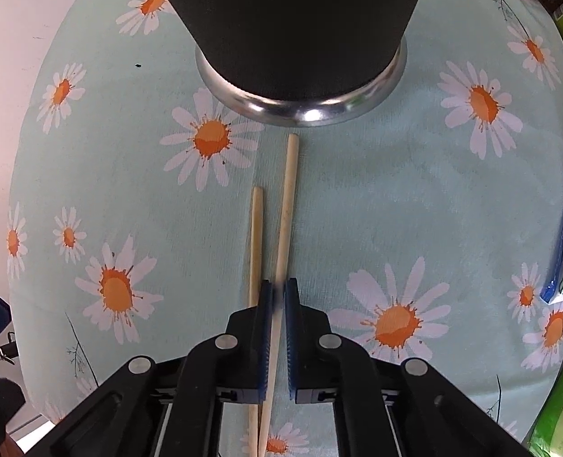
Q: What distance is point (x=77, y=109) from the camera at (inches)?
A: 5.7 inches
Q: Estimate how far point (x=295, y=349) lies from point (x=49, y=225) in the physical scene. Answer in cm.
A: 18.7 centimetres
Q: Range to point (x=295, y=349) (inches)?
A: 3.1 inches
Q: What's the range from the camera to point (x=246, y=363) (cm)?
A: 7.4 centimetres
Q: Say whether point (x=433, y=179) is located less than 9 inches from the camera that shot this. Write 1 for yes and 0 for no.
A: 1
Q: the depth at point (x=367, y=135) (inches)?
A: 4.9 inches
